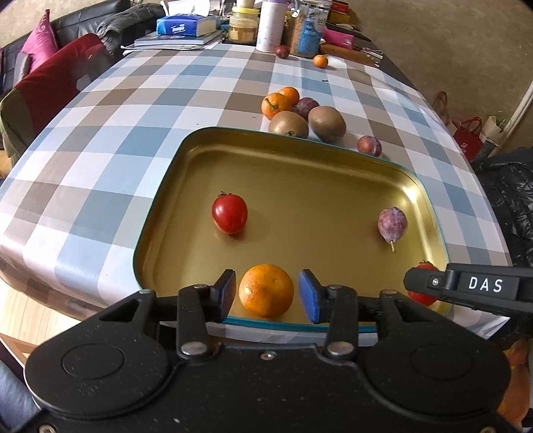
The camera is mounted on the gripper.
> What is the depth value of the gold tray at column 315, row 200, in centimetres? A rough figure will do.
28 centimetres.
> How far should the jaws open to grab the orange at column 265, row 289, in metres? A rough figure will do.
0.04 metres.
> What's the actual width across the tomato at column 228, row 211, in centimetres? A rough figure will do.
3 centimetres.
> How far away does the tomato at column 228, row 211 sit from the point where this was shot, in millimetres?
221 millimetres.
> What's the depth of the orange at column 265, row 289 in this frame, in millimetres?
179 millimetres.
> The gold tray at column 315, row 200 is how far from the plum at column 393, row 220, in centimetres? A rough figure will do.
9 centimetres.
